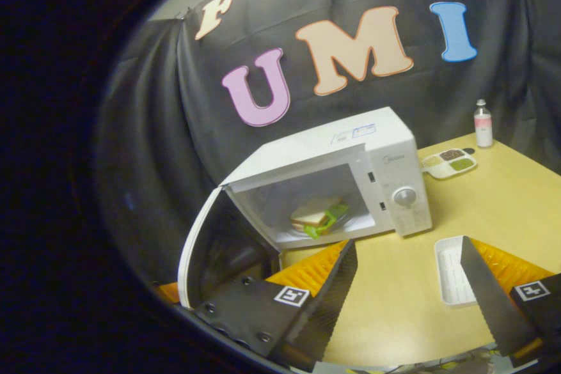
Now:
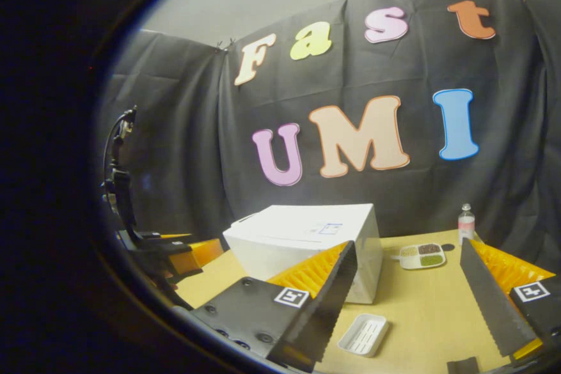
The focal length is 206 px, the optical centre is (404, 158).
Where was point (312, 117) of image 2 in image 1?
[299, 35]
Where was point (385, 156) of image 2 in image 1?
[387, 62]
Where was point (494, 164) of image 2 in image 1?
[492, 66]
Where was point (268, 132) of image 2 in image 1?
[243, 68]
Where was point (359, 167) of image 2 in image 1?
[360, 76]
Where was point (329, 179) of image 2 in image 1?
[324, 97]
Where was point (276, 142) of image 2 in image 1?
[253, 77]
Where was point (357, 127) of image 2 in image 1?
[353, 36]
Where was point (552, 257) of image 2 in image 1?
[556, 164]
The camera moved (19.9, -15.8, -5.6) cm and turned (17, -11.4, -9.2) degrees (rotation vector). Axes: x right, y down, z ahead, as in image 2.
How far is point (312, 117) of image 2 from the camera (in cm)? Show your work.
In image 1: (299, 35)
Lens distortion: too large to triangulate
Depth by eye: about 77.3 cm
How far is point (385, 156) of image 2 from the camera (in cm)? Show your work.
In image 1: (387, 62)
Lens distortion: too large to triangulate
Depth by eye: about 79.9 cm
